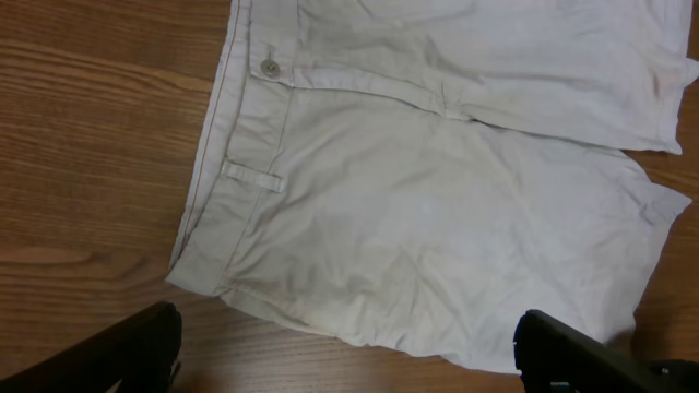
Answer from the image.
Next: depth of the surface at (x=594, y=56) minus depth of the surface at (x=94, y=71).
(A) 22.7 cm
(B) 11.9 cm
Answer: (B) 11.9 cm
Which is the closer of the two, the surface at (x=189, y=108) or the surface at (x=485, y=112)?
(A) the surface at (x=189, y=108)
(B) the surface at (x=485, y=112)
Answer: (A) the surface at (x=189, y=108)
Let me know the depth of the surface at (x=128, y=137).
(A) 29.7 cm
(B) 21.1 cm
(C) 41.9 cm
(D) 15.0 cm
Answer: (A) 29.7 cm
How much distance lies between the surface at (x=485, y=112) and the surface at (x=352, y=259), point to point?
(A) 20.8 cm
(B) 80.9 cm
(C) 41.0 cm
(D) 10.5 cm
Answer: (A) 20.8 cm
